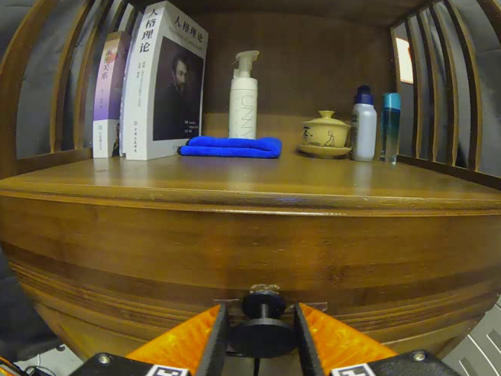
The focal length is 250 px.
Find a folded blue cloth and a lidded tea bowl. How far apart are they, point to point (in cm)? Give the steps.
Folded blue cloth: at (231, 147), depth ≈ 33.3 cm
Lidded tea bowl: at (326, 132), depth ≈ 34.5 cm
Offset in the image plane ≈ 13.9 cm
Depth offset = 34.5 - 33.3 = 1.2 cm
Distance = sqrt(offset in the image plane^2 + depth offset^2) = sqrt(13.9^2 + 1.2^2) = 14.0 cm
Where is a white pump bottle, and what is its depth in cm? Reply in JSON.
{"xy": [243, 100], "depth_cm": 35.0}
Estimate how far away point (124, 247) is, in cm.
14.2
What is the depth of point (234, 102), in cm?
35.4
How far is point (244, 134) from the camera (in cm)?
36.7
